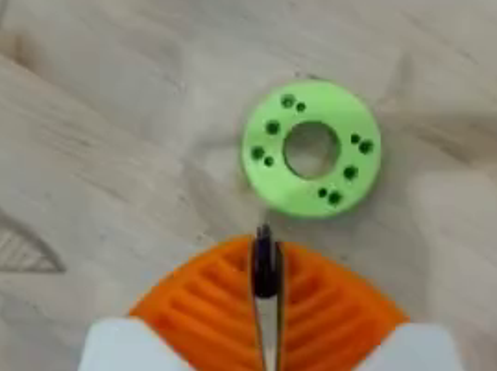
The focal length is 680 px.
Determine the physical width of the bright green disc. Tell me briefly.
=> Probably around 8.7 cm.
